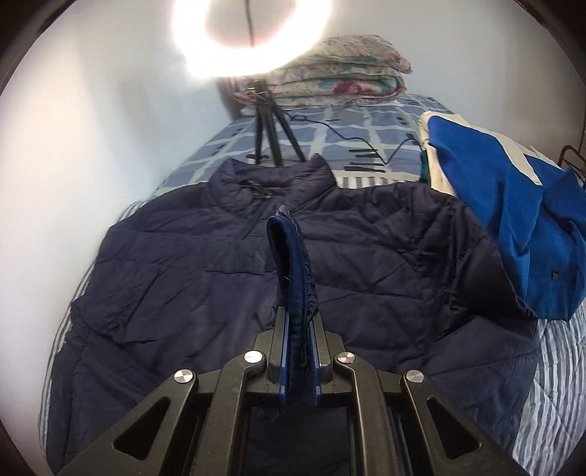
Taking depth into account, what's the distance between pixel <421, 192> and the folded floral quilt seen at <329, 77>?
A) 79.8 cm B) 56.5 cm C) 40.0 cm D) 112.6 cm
A
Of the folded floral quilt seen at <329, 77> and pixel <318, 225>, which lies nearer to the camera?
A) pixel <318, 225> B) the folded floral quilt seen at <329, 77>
A
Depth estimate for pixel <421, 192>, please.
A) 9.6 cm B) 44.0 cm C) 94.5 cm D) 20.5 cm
D
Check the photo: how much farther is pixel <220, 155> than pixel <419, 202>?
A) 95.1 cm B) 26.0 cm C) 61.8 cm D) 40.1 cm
D
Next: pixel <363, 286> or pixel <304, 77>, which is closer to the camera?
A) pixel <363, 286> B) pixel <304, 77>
A
